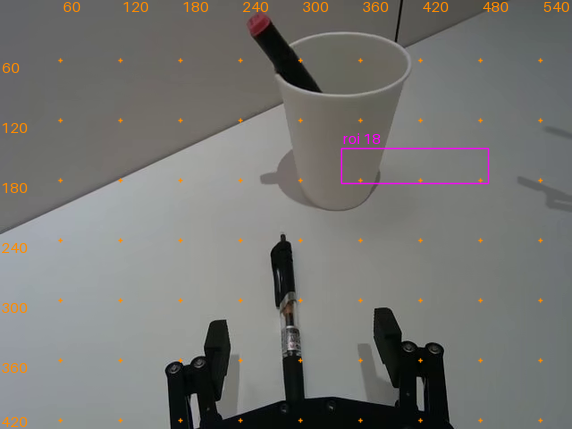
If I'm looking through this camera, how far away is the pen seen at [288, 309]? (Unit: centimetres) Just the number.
22.7
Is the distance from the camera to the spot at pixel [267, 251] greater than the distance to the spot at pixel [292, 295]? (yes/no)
Yes
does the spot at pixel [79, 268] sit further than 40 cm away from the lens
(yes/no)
No
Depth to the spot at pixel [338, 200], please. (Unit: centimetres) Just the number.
27.9
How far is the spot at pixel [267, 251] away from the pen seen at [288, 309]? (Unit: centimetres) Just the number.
5.6
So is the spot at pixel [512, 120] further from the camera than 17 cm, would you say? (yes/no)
Yes
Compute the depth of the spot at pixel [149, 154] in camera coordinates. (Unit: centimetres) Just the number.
34.0
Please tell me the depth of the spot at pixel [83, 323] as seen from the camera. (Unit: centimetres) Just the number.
23.7
